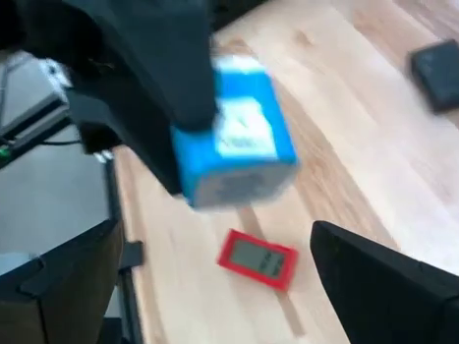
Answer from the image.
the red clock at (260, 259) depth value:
27 centimeters
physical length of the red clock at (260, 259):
6 centimeters
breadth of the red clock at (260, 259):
3 centimeters
